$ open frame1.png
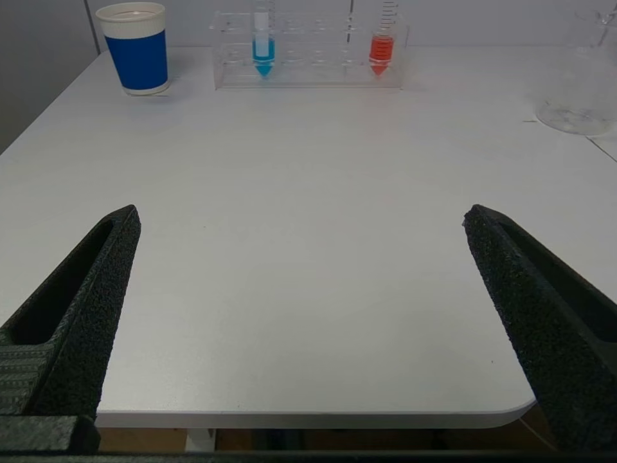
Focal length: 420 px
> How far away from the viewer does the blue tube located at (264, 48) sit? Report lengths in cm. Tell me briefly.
50.8 cm.
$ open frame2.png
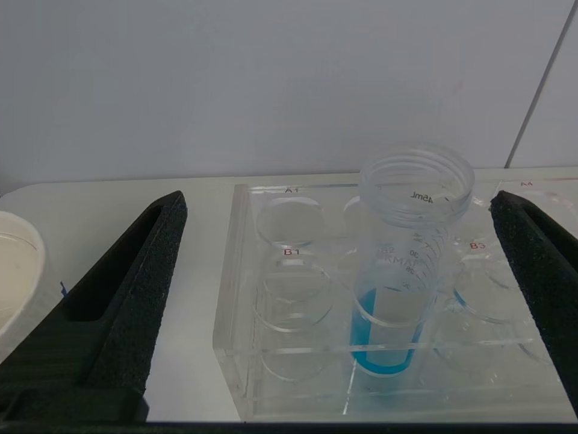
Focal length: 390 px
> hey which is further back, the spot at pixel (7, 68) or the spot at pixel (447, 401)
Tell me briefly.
the spot at pixel (7, 68)
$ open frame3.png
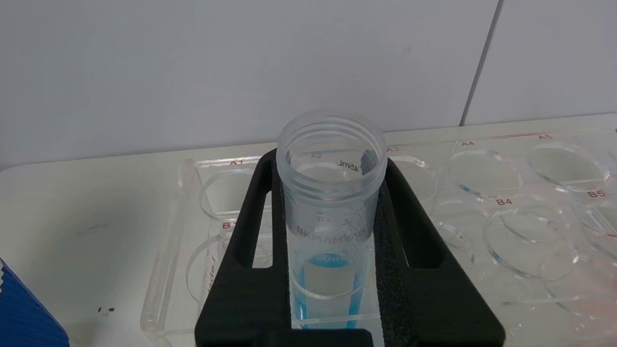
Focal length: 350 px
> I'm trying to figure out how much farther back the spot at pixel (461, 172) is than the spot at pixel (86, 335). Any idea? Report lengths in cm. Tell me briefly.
Roughly 6.7 cm farther from the camera.
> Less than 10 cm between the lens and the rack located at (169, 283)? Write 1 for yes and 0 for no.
0
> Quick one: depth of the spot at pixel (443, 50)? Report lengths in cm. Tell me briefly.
Roughly 25.1 cm from the viewpoint.
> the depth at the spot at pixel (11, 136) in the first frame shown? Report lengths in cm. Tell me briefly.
Estimated at 78.8 cm.
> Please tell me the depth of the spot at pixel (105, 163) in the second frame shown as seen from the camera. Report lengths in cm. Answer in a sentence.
It's 31.0 cm away.
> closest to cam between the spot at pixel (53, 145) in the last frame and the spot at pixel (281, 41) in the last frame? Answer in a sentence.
The spot at pixel (281, 41) in the last frame is closer to the camera.
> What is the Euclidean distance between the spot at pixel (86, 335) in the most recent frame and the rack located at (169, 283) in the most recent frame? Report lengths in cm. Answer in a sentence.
The distance is about 5.1 cm.
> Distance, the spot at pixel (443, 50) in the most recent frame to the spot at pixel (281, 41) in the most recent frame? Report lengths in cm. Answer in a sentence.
They're about 11.5 cm apart.
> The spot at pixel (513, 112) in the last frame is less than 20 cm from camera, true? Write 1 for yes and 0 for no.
0
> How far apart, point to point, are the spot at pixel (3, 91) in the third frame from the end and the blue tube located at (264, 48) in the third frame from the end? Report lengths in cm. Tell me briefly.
About 55.9 cm.
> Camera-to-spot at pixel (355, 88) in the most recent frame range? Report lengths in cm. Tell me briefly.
Looks like 26.7 cm.
